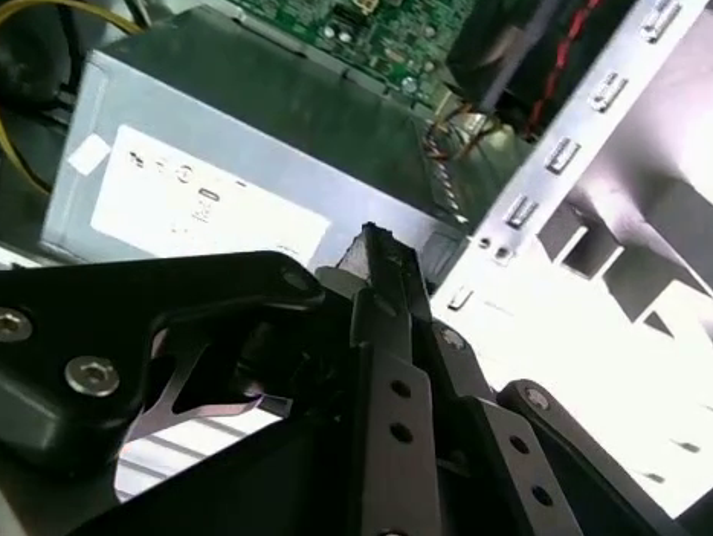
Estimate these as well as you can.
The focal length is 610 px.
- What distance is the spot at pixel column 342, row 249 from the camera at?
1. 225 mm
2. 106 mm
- 1
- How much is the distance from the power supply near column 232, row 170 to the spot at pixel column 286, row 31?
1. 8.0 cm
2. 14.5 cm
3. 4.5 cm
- 2
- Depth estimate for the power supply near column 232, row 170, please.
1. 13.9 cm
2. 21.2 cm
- 2
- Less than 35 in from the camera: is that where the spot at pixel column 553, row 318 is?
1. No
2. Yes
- 2
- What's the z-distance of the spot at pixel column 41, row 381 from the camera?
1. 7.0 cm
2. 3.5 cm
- 1
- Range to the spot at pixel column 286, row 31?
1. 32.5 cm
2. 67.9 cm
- 1
